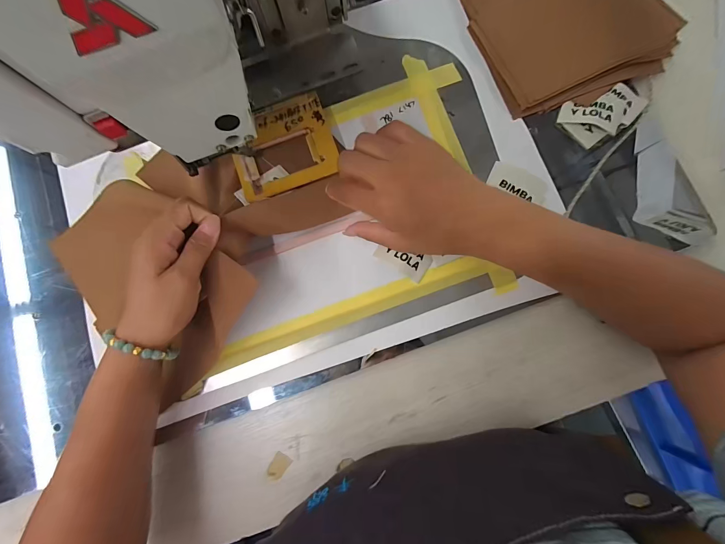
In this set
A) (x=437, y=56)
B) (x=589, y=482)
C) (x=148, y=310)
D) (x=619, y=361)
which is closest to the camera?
(x=589, y=482)

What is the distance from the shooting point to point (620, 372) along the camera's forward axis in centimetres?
30.7

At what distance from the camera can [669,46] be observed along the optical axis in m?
0.350

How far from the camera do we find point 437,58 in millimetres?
348

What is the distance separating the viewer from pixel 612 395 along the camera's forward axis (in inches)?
11.97

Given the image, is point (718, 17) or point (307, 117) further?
point (718, 17)

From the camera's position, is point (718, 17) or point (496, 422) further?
point (718, 17)

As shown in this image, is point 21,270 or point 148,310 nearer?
point 148,310

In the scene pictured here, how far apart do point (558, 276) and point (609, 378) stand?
5.84 inches

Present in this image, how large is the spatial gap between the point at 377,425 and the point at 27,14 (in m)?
0.360

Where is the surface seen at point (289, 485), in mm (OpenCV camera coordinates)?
(-74, 216, 311)

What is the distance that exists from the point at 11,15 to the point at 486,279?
34.8 centimetres

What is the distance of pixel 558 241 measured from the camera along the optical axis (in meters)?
0.240

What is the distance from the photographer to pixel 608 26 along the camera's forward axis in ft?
1.158

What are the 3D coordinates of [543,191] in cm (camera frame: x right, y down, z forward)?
(18.8, -8.4, 31.9)

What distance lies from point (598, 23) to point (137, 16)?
46.2cm

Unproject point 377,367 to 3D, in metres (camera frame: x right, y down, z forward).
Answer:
(0.016, 0.101, 0.324)

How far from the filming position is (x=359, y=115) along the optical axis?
0.348 m

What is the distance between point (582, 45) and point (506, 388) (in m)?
0.390

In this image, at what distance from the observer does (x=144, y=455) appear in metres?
0.270

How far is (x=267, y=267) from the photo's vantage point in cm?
32.1

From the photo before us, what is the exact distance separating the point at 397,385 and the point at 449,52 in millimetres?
376

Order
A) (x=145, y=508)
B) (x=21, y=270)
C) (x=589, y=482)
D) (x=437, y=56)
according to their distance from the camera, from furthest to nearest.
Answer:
1. (x=21, y=270)
2. (x=437, y=56)
3. (x=145, y=508)
4. (x=589, y=482)
